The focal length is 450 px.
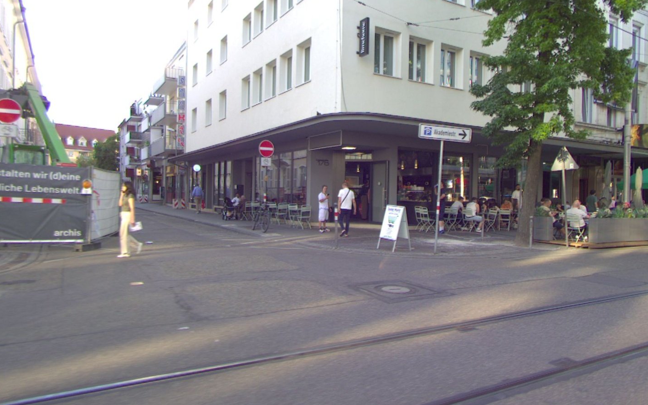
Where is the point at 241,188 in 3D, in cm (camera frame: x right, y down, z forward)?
(-473, -75, 2549)

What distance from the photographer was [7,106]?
1096 cm

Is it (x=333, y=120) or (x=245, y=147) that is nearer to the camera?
(x=333, y=120)

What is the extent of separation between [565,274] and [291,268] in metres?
5.21

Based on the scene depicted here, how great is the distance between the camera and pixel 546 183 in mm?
21853

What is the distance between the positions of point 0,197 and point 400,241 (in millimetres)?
10124

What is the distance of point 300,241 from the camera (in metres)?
12.9

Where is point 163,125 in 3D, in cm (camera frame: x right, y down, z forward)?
(-1534, -703, 4242)

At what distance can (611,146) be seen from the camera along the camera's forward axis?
20.1 m

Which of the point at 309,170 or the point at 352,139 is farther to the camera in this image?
the point at 309,170

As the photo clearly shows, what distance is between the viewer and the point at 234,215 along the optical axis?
2218cm

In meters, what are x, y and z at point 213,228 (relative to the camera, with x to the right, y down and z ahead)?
(-4.12, 0.91, 16.62)

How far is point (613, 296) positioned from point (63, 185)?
11530 mm

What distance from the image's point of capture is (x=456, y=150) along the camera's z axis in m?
18.8

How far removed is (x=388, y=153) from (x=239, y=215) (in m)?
8.95

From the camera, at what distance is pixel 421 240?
1342 cm

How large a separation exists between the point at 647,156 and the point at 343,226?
18.9 m

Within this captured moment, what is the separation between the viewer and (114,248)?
1051 centimetres

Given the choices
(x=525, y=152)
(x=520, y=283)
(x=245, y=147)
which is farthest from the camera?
(x=245, y=147)

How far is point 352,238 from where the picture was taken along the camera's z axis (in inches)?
523

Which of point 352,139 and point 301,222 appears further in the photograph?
point 301,222

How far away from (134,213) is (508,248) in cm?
972

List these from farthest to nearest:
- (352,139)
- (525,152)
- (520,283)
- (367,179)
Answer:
(367,179) > (352,139) > (525,152) > (520,283)
